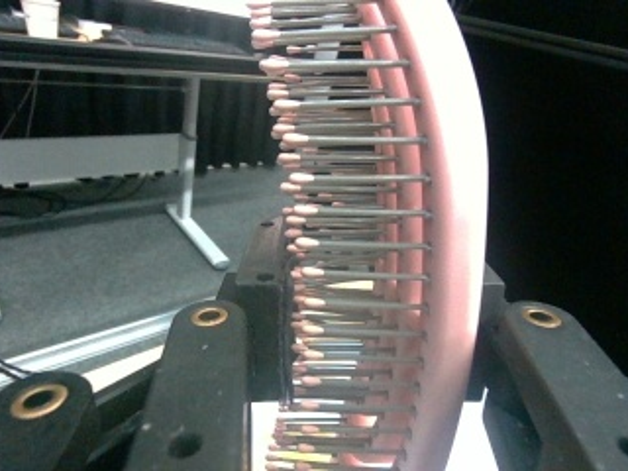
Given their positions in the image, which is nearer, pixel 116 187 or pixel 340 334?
pixel 340 334

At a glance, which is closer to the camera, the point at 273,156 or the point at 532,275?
the point at 532,275

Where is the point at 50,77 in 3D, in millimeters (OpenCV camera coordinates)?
(-926, -554, 1476)

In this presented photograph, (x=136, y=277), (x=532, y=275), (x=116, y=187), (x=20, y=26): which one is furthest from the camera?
(x=116, y=187)

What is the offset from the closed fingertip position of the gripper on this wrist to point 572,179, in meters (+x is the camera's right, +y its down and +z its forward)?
(0.619, -0.144, 0.925)

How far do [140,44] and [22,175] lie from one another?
0.714 metres

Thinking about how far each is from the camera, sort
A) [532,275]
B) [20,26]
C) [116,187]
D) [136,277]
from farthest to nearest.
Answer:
[116,187] → [136,277] → [532,275] → [20,26]

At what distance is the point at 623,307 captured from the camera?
0.997 metres

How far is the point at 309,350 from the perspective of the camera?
0.087 metres

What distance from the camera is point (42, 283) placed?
137.6 cm

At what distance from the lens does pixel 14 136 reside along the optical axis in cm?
153.5

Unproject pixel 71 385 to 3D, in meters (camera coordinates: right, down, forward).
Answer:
(-0.034, 0.021, 0.060)

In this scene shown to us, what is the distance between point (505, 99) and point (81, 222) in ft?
5.210

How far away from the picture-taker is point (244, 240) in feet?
6.049

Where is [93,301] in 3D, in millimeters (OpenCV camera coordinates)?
(-710, 211, 1357)

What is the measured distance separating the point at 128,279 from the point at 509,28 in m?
1.389

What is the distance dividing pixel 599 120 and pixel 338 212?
1.121 meters

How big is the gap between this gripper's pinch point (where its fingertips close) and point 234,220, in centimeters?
189.4

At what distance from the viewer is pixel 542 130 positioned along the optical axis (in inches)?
42.03

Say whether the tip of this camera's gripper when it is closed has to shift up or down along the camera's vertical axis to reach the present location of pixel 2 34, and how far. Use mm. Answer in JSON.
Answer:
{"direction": "up", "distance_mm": 378}

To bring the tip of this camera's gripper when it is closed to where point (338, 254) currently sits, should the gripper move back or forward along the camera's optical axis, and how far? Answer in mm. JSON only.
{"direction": "back", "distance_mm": 27}

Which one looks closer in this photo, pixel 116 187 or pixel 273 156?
pixel 116 187

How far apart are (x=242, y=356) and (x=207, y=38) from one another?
1.777 m

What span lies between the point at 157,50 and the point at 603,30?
99.0 centimetres

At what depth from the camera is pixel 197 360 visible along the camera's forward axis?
0.064 metres

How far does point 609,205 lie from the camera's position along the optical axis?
987 millimetres

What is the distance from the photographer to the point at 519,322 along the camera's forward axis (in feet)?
0.239
